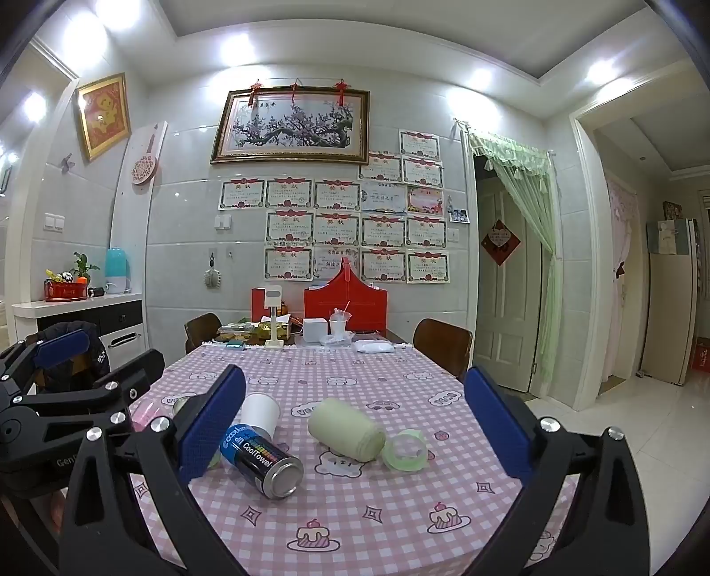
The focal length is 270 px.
### Depth estimate for the blue CoolTowel can, please. Give it in meters.
0.26

### Give a pixel on a white paper cup, and its distance along the optical axis in meters.
(260, 412), 0.39 m

### Along the viewing direction, how far away is the pale green cup seen at (346, 434) in meters?
0.35

### I'd like the distance from the camera to point (341, 120). Give it in meters.
1.48

